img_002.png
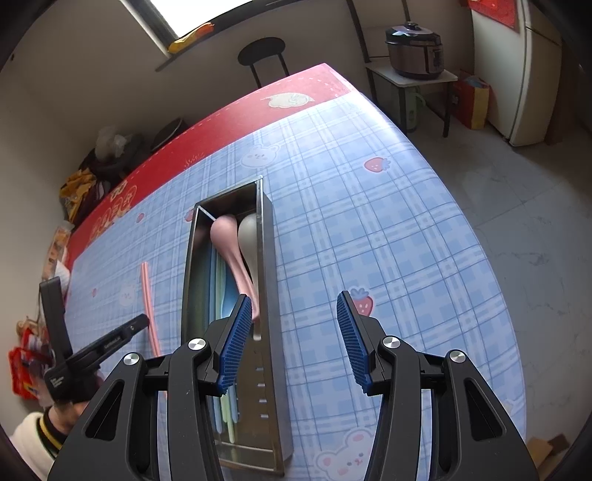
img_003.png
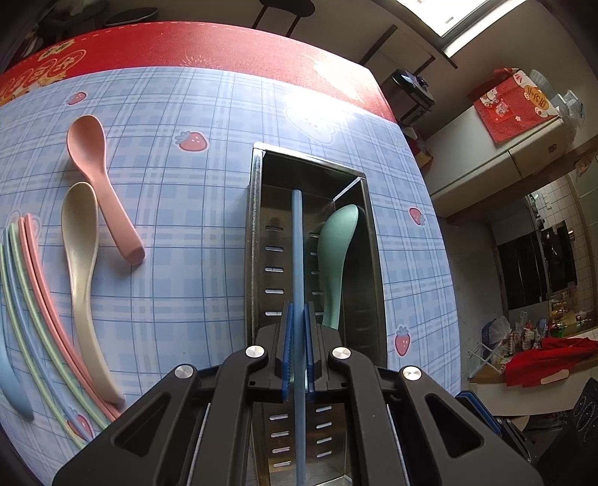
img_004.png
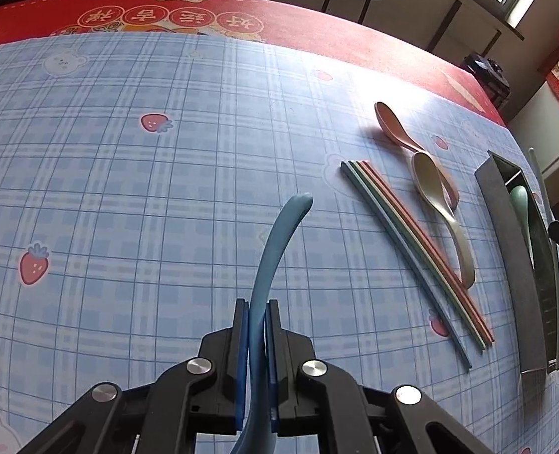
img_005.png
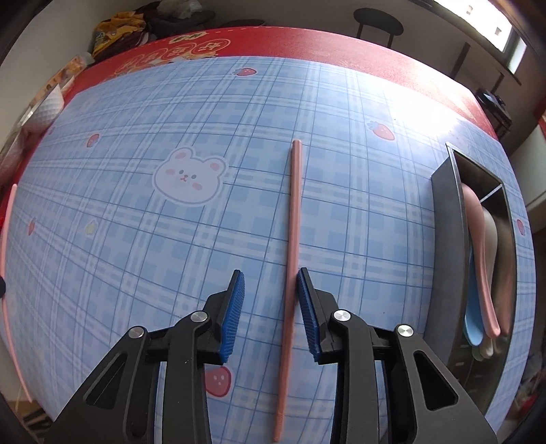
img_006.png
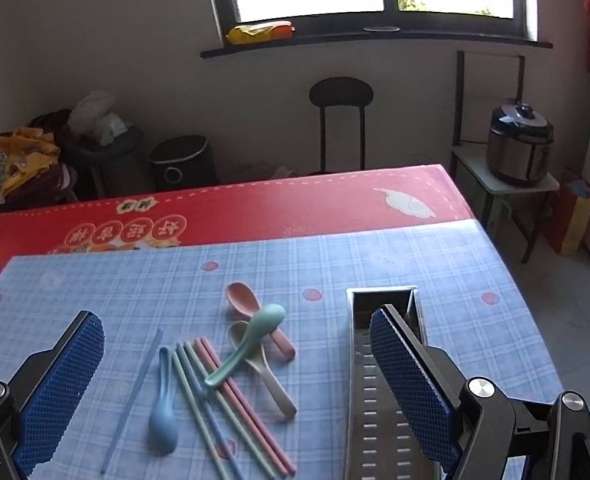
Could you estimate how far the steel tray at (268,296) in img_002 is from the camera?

18.1cm

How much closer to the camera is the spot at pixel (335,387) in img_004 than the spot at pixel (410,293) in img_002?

9.9cm

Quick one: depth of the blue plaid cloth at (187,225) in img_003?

15.0cm

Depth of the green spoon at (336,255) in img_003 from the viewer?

16.1cm

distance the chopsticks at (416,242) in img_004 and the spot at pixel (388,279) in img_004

5.0cm

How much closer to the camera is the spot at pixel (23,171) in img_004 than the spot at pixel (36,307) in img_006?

34.5cm

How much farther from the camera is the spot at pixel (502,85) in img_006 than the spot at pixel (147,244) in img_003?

120.3cm

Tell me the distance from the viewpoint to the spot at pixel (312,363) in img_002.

17.7cm

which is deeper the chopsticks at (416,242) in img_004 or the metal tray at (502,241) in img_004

the metal tray

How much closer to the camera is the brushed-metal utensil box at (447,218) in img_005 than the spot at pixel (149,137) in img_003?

3.5cm

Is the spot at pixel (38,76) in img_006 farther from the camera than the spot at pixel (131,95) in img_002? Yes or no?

yes

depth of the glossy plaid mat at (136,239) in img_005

14.1cm

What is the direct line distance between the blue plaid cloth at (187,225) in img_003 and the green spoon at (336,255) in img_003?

10.9cm

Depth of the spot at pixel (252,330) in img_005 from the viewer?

11.7cm

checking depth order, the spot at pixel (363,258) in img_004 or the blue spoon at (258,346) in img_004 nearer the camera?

the blue spoon at (258,346) in img_004

